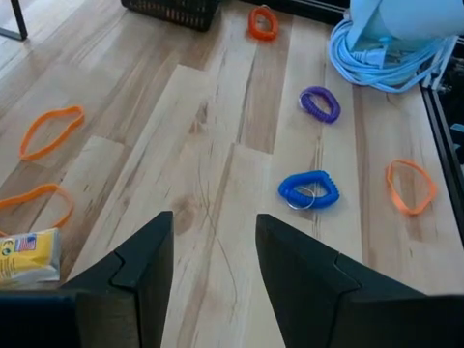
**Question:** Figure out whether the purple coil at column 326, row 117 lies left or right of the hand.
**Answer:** right

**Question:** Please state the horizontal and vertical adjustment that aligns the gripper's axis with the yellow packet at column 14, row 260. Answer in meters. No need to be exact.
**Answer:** 0.12m to the left, then 0.07m down

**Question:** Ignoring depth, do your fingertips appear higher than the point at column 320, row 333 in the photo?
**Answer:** yes

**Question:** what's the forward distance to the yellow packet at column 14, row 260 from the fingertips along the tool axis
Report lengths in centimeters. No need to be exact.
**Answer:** about 8cm

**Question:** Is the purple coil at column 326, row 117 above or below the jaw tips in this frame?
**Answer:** above

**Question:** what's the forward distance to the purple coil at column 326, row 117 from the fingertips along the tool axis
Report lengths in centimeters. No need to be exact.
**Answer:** about 26cm

